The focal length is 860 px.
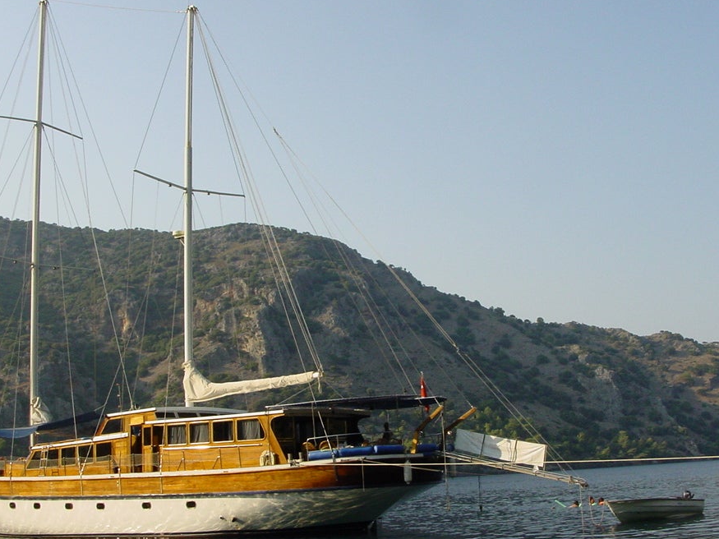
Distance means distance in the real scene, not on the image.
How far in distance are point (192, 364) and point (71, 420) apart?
6763 millimetres

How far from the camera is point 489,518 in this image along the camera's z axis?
38.2m

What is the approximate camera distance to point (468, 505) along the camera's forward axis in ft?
156

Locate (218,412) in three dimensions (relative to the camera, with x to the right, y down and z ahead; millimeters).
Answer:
(-5478, 5599, 33887)

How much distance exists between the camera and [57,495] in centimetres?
3447

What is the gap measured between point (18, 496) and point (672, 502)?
86.5 feet

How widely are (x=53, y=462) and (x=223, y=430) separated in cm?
908

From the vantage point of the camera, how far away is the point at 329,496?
94.1 ft

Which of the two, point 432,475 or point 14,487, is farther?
point 14,487

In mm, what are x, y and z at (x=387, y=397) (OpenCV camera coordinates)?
(1007, 4563, 30670)

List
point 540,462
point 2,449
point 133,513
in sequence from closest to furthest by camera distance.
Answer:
point 540,462 < point 133,513 < point 2,449

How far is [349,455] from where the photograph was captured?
28703 mm

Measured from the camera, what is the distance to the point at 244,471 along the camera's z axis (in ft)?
96.3

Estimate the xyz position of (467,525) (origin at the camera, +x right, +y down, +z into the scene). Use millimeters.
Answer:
(4428, 10445, 34926)

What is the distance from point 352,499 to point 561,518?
37.9 ft

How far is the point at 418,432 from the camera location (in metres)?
31.2

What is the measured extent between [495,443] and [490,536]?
383 centimetres

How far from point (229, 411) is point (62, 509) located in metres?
7.81

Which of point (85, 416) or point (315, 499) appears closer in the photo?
point (315, 499)

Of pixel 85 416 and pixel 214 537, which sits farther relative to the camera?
pixel 85 416

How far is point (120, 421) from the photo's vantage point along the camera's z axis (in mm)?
34848

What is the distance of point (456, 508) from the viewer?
46.0 meters

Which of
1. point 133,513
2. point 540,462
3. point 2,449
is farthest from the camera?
point 2,449
